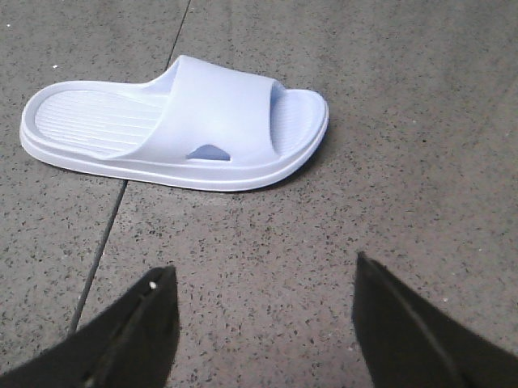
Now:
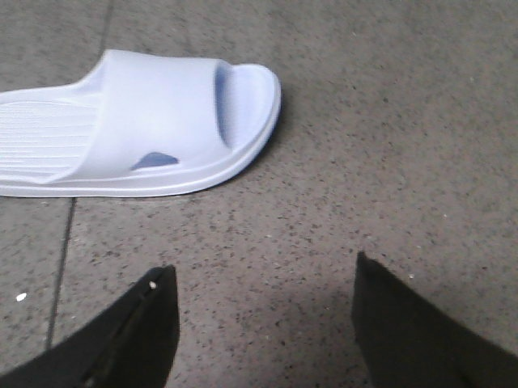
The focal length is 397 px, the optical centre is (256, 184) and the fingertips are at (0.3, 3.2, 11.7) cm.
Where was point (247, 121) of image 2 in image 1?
[295, 136]
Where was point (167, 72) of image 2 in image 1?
[229, 80]
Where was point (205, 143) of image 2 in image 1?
[256, 144]
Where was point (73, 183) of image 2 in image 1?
[129, 164]
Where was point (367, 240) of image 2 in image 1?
[402, 260]
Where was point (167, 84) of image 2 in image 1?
[229, 89]
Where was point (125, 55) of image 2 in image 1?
[195, 61]
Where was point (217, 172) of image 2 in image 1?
[263, 175]
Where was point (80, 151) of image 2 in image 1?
[140, 140]
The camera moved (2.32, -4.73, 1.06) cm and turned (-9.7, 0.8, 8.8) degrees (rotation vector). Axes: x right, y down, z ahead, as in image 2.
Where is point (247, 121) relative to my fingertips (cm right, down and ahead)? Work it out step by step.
Same point in image 1: (295, 136)
Lens distortion: small
Without the rotation = (295, 136) rotated by (9.7, -0.8, -8.8) degrees = (277, 61)
Parallax in y = 61 - 121 = -60 px
Pixels from centre = 61 - 184 = -123 px
Depth = (focal length * move down - pixels from centre * move ahead) / parallax = (397 * (-4.73) - (-123) * 1.06) / (-60) = (-1877.81 - (-130.38)) / (-60) = -1747.43 / (-60) = 29.1 cm
Right of the camera = (x - centre x) * depth / focal length = (247 - 256) * 29.1 / 397 = -0.7 cm
Down from the camera = (y - centre y) * depth / focal length = (121 - 184) * 29.1 / 397 = -4.6 cm
From the fingertips = (right, down, depth) - fingertips = (-0.7, -4.6, 29.1) - (0.3, 3.2, 11.7) = (-1.0, -7.8, 17.4) cm
Would the fingertips close on that exact spot? no
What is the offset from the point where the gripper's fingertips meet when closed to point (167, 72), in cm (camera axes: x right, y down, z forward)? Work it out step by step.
Same point in image 1: (229, 80)
Lens distortion: small
Without the rotation = (229, 80) rotated by (9.7, -0.8, -8.8) degrees = (200, 10)
Parallax in y = 10 - 72 = -62 px
Pixels from centre = 10 - 184 = -174 px
Depth = (focal length * move down - pixels from centre * move ahead) / parallax = (397 * (-4.73) - (-174) * 1.06) / (-62) = (-1877.81 - (-184.44)) / (-62) = -1693.37 / (-62) = 27.3 cm
Right of the camera = (x - centre x) * depth / focal length = (167 - 256) * 27.3 / 397 = -6.1 cm
Down from the camera = (y - centre y) * depth / focal length = (72 - 184) * 27.3 / 397 = -7.7 cm
From the fingertips = (right, down, depth) - fingertips = (-6.1, -7.7, 27.3) - (0.3, 3.2, 11.7) = (-6.4, -10.9, 15.6) cm
Would the fingertips close on that exact spot? no
